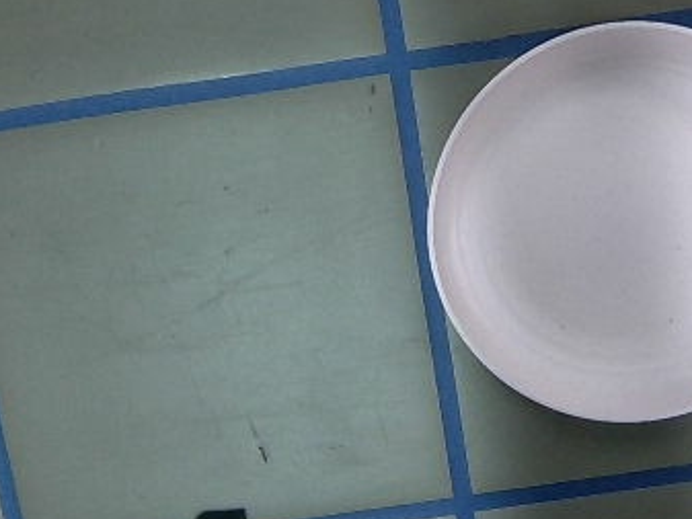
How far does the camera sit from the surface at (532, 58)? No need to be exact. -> 441 millimetres
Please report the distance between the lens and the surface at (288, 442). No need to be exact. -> 527 millimetres
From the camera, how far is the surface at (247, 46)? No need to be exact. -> 480 millimetres
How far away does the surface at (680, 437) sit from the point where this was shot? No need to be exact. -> 503 millimetres
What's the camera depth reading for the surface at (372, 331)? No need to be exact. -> 508 millimetres
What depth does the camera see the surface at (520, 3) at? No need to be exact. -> 460 millimetres
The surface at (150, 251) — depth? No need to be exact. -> 510 millimetres
